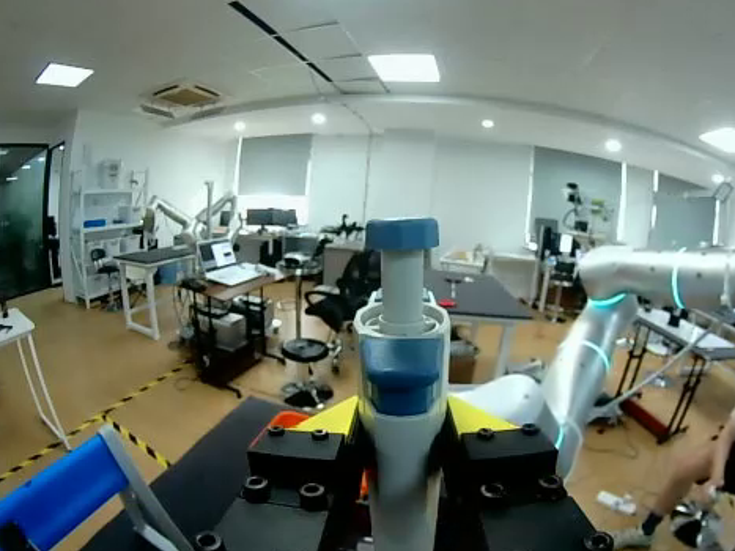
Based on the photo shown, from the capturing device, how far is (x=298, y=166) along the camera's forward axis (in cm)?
551.4

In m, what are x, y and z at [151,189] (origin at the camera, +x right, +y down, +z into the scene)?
(-3.373, -1.302, 4.285)

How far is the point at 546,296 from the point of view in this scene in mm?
4446

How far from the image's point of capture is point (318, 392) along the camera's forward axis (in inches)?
83.92

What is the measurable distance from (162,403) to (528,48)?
3613 mm

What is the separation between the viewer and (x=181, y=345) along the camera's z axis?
266.7 cm

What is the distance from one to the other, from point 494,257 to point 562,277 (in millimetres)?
1079

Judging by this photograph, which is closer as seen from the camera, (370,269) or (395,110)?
(370,269)

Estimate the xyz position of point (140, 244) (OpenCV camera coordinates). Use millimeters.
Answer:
(-3353, -440, 4092)

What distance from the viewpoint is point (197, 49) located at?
214.0 cm

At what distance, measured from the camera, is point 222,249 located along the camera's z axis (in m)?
2.310

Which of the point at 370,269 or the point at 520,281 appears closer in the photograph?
the point at 370,269

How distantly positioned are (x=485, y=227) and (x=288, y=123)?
3.462 m

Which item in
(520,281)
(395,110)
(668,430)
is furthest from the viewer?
(520,281)

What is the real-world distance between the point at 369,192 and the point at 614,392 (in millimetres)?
4432

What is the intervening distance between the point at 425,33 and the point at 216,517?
2795 mm

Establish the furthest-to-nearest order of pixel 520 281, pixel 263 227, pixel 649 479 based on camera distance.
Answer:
pixel 263 227, pixel 520 281, pixel 649 479

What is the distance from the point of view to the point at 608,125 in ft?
9.139

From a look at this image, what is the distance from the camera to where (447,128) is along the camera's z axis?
4.468 m

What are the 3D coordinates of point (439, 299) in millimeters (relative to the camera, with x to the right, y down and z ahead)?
(427, 146, 1948)

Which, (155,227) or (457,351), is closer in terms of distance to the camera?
(457,351)

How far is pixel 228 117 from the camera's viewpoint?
415.5 cm

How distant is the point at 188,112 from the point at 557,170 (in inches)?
227.35
